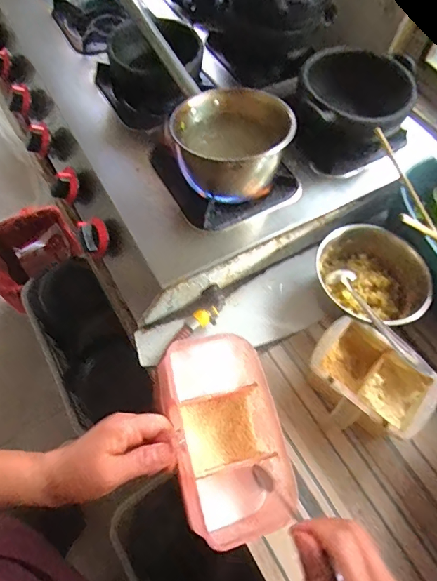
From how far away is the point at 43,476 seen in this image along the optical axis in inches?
13.05

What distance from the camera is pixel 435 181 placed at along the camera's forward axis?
2.247 ft

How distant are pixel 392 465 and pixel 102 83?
741 mm

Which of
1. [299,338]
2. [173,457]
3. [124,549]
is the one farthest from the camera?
[124,549]

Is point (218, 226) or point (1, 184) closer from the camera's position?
point (218, 226)

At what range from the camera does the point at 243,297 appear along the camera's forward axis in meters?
0.629

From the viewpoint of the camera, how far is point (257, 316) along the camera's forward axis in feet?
2.054

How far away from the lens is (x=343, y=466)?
541 mm

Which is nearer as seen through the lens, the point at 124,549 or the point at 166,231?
the point at 166,231

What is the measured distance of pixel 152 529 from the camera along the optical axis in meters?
0.845

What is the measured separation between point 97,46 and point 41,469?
721 mm

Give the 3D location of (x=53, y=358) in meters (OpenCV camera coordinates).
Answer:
(-0.386, 0.157, 0.921)

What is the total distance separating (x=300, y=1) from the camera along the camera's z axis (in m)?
0.599

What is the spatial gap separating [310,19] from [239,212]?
34.9 cm

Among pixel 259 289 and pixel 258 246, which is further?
pixel 259 289

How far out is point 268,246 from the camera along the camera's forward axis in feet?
1.918

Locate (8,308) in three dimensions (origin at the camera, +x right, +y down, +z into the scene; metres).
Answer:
(-0.719, 0.061, 1.336)

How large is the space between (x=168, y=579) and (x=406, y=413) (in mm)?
627

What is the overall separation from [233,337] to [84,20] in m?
0.732

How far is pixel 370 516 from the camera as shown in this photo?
20.09 inches

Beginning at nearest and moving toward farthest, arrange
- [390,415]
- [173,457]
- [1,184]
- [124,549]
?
[173,457], [390,415], [124,549], [1,184]

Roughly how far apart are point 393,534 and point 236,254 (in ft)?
1.275

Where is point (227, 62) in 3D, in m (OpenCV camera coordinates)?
(0.018, -0.433, 0.745)
